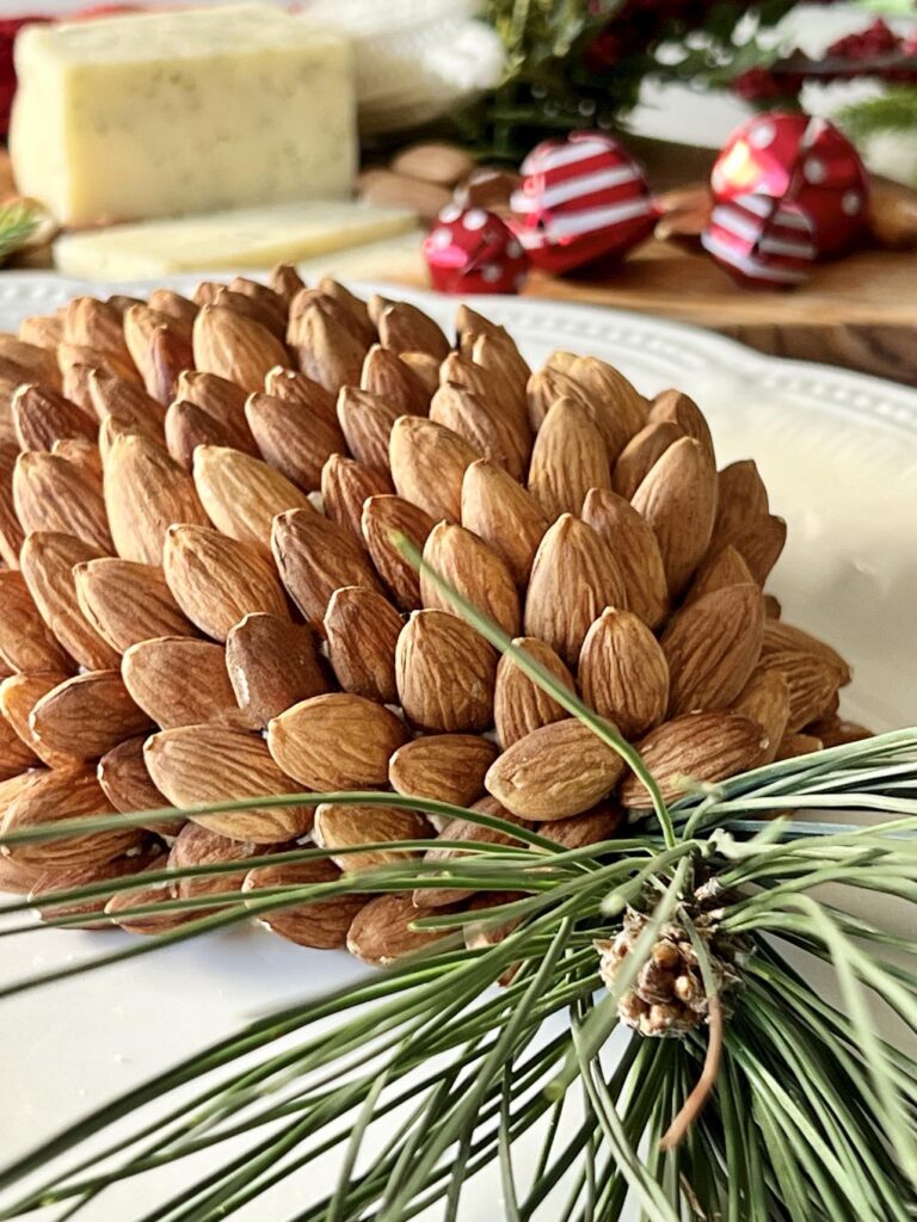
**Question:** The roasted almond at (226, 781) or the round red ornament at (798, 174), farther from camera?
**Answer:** The round red ornament.

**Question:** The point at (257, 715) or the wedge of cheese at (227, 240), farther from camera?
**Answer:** The wedge of cheese at (227, 240).

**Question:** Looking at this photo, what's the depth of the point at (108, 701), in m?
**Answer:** 0.268 m.

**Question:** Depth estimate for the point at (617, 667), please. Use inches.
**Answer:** The depth is 10.2 in.

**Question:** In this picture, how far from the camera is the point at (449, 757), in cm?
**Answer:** 26.1 cm from the camera.

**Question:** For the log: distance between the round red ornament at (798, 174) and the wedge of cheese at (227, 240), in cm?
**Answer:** 13.1 cm or so.

